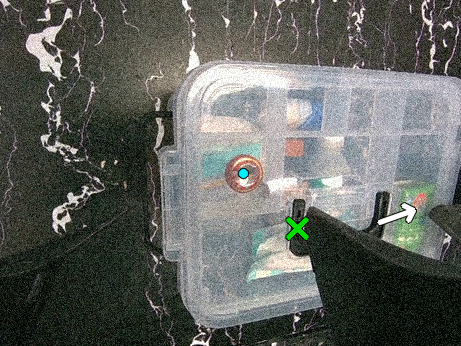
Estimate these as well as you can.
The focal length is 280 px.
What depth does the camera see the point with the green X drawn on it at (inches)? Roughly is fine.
7 inches
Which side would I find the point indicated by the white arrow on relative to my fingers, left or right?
Right
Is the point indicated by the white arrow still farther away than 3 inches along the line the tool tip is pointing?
No
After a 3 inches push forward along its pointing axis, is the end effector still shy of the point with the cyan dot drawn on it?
No
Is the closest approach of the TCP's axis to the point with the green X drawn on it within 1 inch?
No
